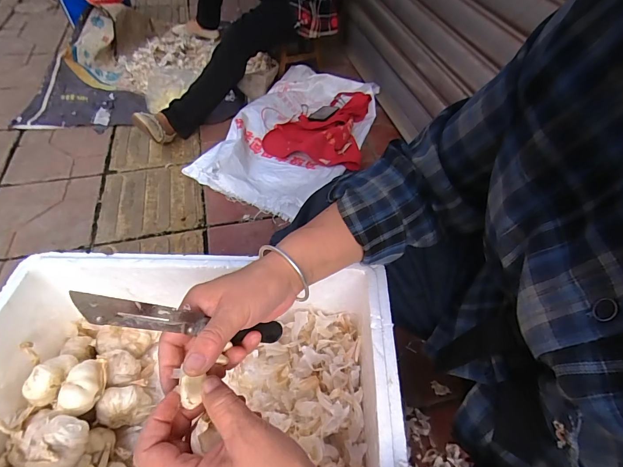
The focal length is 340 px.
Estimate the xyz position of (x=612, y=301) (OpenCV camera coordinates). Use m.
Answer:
(0.161, 0.037, 0.175)

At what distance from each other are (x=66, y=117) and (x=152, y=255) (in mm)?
1248

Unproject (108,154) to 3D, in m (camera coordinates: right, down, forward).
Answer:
(-0.716, -0.277, 1.225)

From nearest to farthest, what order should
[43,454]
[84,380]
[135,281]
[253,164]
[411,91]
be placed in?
[43,454] → [84,380] → [135,281] → [253,164] → [411,91]

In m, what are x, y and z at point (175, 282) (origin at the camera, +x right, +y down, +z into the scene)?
(-0.173, 0.063, 0.435)

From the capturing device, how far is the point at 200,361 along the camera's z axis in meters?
0.239

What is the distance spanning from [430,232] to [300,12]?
1238 mm

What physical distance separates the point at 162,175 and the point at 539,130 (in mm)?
1133

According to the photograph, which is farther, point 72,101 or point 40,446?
point 72,101

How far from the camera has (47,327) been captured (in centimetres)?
43.1

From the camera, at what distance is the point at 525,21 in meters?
0.741

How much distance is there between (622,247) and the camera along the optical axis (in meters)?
0.177

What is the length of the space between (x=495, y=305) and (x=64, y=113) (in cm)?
159.5

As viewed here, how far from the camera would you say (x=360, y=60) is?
158.2cm

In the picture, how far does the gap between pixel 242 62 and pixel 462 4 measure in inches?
30.76

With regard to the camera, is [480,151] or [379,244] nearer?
[480,151]

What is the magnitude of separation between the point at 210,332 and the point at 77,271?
0.869ft

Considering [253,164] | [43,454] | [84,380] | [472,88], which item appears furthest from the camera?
[253,164]

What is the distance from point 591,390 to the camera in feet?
0.565

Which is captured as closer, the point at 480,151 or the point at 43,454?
the point at 480,151

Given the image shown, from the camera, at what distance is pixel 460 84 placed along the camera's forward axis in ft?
3.300

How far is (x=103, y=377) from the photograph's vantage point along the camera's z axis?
1.298 feet

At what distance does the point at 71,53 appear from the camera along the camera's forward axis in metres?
1.486
